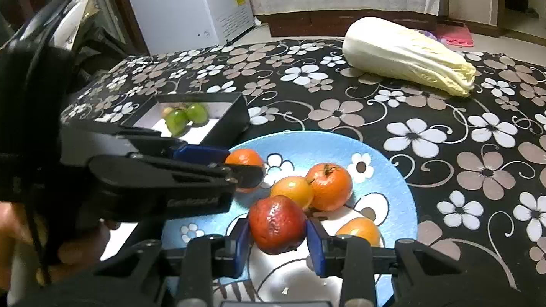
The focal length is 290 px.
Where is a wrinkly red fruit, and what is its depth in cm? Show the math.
Pixel: (276, 219)
Edge pixels: (270, 197), (285, 251)
Span in the image = sqrt((285 - 270)**2 + (251 - 197)**2) = 56 px
Physical span ~ 2.8 cm
Distance = focal length * physical span / span in the image = 290 * 2.8 / 56 = 14.5 cm
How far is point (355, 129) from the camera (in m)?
0.323
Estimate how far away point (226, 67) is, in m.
0.542
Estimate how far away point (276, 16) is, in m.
1.814
